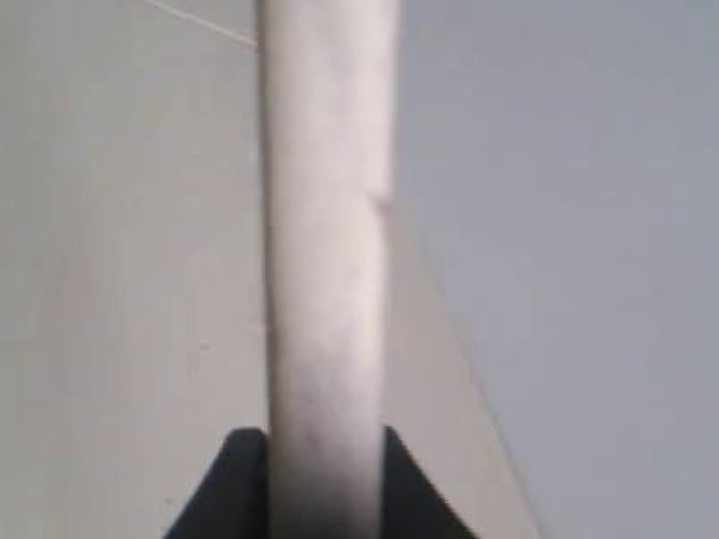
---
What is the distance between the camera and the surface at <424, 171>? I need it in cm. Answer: 66.4 centimeters from the camera.
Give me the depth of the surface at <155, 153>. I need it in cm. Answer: I'd say 56.5 centimeters.
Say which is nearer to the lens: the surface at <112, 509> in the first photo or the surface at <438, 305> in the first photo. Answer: Looks like the surface at <112, 509> in the first photo.
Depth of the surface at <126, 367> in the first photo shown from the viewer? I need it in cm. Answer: About 43.4 centimeters.
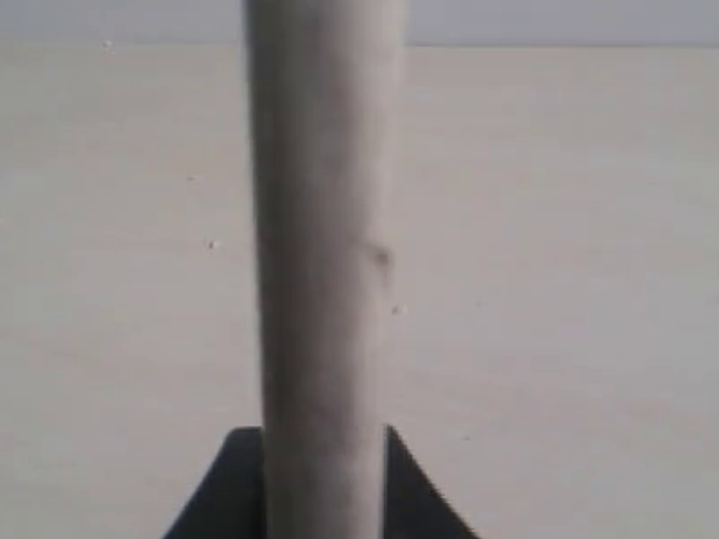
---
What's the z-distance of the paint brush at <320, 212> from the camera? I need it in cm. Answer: Looks like 6.5 centimeters.
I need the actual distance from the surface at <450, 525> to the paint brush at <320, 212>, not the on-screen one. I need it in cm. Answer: Just about 4.2 centimeters.
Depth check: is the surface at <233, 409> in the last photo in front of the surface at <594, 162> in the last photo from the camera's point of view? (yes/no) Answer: Yes
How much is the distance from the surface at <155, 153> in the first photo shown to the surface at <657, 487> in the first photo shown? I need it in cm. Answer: The distance is about 35.3 centimeters.
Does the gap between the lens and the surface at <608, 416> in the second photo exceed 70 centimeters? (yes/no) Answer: No
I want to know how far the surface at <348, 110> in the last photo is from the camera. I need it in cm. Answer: I'd say 6.2 centimeters.
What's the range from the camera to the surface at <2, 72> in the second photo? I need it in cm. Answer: Estimated at 56.6 centimeters.
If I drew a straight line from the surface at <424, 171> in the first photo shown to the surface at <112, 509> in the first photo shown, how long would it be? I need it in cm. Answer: Around 37.0 centimeters, point to point.
